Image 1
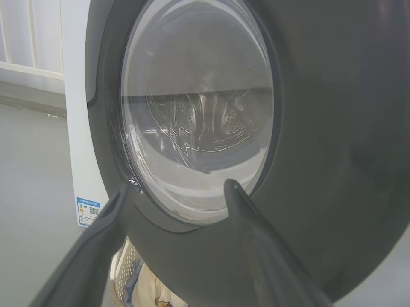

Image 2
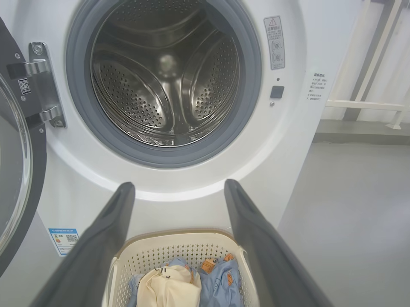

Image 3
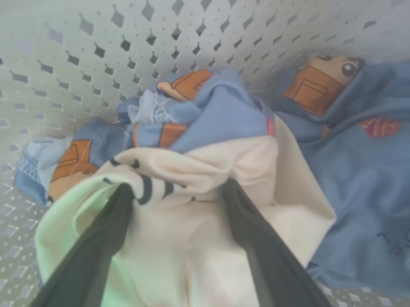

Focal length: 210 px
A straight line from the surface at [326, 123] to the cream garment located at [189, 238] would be 12.4 cm long.
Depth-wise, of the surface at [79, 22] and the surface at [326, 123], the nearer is the surface at [79, 22].
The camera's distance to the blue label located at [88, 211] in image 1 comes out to 56.3 cm.
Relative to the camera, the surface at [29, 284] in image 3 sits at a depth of 10.7 cm.
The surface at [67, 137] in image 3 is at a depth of 13.8 cm.
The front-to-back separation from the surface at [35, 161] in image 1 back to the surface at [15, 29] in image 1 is 27.5 cm.
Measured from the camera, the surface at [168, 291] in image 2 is 41.5 cm away.
